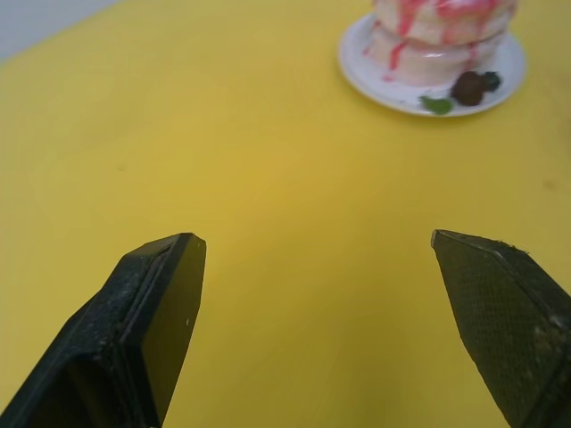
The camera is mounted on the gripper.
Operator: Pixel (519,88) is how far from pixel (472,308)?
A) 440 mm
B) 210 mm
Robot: B) 210 mm
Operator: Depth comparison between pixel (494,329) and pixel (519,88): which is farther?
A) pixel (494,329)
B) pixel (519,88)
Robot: B) pixel (519,88)
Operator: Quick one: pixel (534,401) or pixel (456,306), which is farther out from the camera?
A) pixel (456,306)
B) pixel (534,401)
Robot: A) pixel (456,306)
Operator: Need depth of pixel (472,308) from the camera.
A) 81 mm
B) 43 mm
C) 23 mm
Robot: A) 81 mm
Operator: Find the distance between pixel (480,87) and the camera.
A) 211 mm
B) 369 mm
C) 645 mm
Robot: A) 211 mm
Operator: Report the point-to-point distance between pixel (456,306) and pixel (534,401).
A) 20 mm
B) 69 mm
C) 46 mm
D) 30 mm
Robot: D) 30 mm
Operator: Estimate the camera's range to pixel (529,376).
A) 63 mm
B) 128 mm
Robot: A) 63 mm
